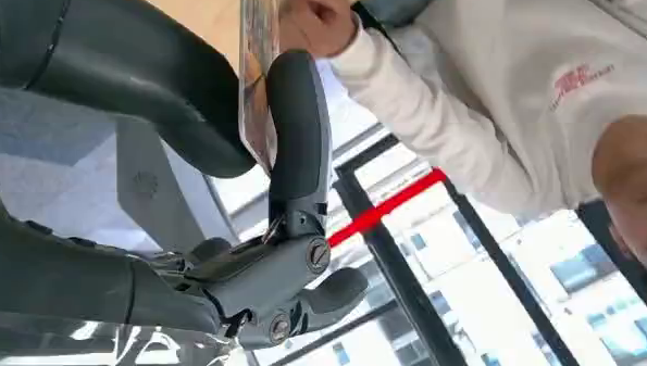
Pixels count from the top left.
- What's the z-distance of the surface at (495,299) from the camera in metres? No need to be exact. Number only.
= 3.2
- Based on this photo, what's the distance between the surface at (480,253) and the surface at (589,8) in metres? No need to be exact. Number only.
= 2.6
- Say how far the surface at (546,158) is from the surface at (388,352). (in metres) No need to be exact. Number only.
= 2.8
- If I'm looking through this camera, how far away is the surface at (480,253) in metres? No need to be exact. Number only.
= 3.3
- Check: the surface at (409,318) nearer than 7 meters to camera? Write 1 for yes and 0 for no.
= 1
